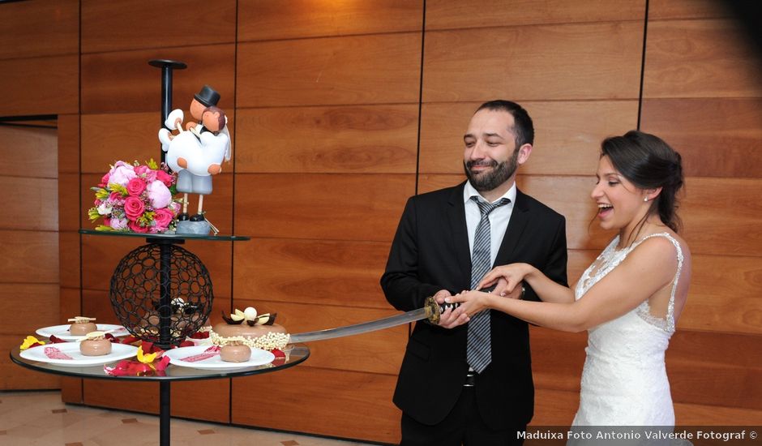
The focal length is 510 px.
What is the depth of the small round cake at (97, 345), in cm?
150.0
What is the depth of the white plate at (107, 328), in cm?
183.0
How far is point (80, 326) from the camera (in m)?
1.784
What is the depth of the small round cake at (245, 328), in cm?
170.7
